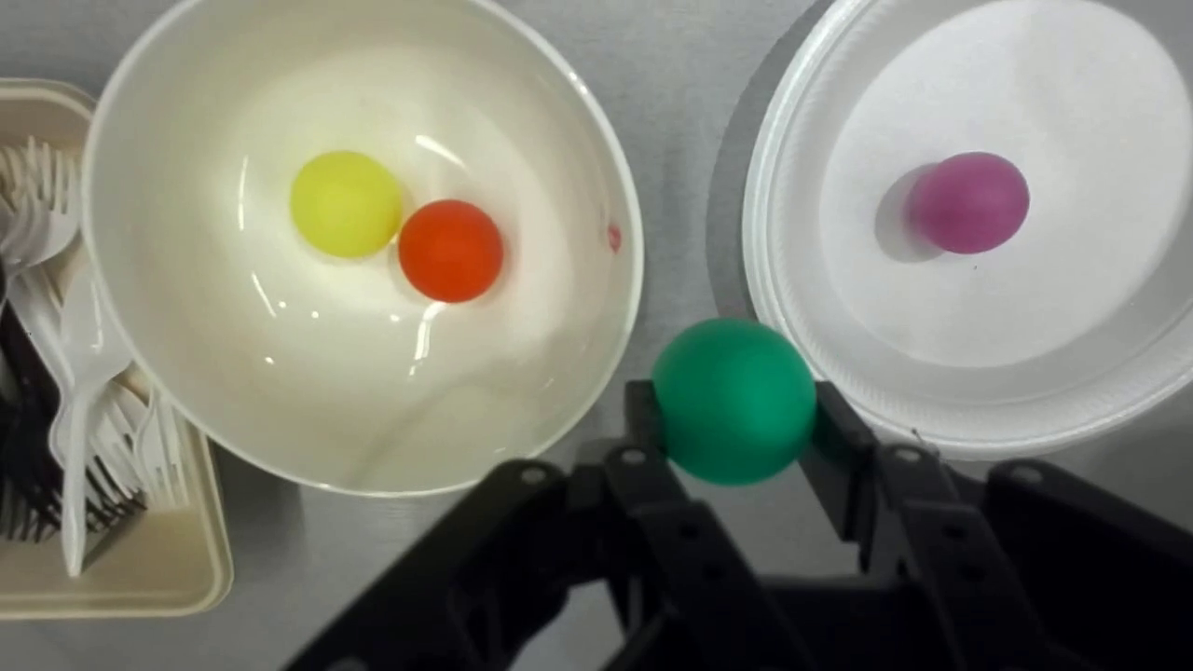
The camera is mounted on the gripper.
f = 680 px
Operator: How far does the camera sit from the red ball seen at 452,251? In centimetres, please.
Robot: 25.2 centimetres or so.
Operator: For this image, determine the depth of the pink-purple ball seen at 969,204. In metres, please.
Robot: Estimated at 0.253 metres.
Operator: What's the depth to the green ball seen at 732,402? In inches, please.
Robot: It's about 5.9 inches away.
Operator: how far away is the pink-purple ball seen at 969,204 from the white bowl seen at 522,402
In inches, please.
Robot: Looks like 7.2 inches.
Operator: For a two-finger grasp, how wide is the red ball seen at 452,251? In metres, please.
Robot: Just about 0.039 metres.
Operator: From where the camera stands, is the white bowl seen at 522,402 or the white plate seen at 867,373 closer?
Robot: The white bowl is in front.
